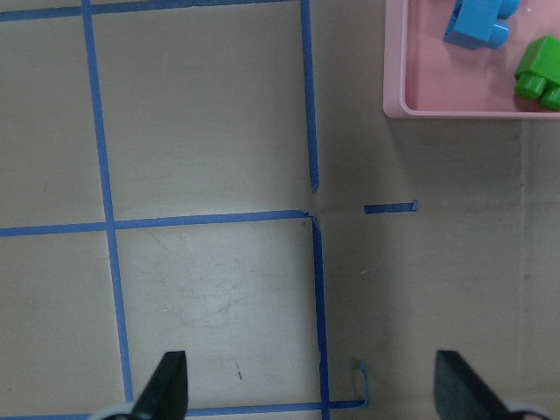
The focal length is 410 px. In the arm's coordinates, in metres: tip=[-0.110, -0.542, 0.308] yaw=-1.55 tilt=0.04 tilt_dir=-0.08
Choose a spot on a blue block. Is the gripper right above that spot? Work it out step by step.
Blue block: at (475, 28)
Where the gripper would land: (294, 241)
Gap right in the image: about 0.189 m
Gap up in the image: about 0.220 m
Image right, in the arm's axes = (cos(yaw), sin(yaw)) = (cos(-1.55), sin(-1.55)) = (0.021, -1.000)
Image up, in the arm's axes = (-sin(yaw), cos(yaw)) = (1.000, 0.021)
Move = gap right * image right + gap up * image up = 0.189 * (0.021, -1.000) + 0.220 * (1.000, 0.021) = (0.224, -0.184) m
Goal = tip + move = (-0.110, -0.542) + (0.224, -0.184) = (0.114, -0.726) m
Length of the move = sqrt(0.224^2 + (-0.184)^2) = 0.290 m
Lined up (within 0.02 m)? 0.290 >= 0.02, so no
